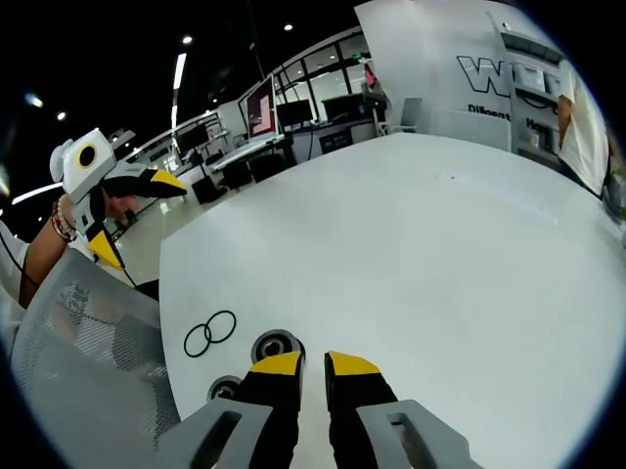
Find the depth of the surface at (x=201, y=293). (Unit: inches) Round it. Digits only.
10
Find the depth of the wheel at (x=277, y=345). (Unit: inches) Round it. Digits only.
6
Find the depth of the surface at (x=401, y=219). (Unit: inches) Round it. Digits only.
11
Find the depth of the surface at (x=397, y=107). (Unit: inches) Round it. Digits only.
70
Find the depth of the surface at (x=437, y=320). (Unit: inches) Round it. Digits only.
6
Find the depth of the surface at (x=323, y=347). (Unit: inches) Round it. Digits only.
6
